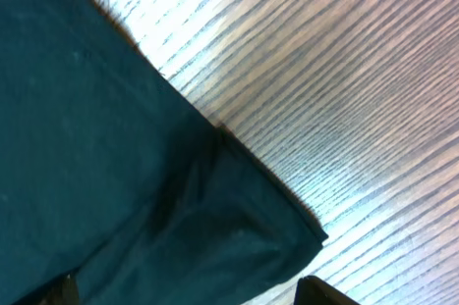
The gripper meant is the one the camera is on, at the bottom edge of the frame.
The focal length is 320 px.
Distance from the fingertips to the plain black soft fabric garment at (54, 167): 148mm.
